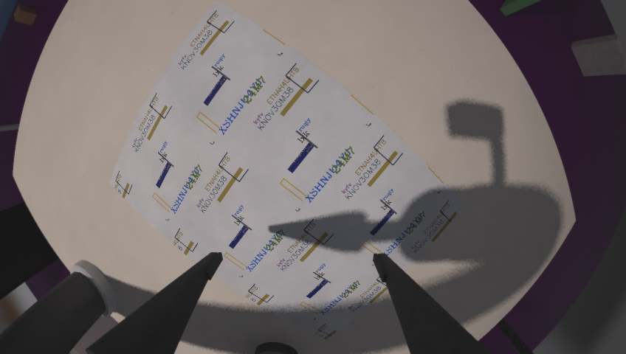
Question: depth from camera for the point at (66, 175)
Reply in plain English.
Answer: The camera is 181 millimeters from the point at (66, 175).

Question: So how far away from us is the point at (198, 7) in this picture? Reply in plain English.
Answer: About 154 millimeters from the camera.

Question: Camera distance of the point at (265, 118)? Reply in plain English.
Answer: Roughly 177 millimeters.

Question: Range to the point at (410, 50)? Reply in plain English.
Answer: Depth: 167 millimeters.

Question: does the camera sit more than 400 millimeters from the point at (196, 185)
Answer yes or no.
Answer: No

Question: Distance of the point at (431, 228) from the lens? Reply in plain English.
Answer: It's 199 millimeters away.

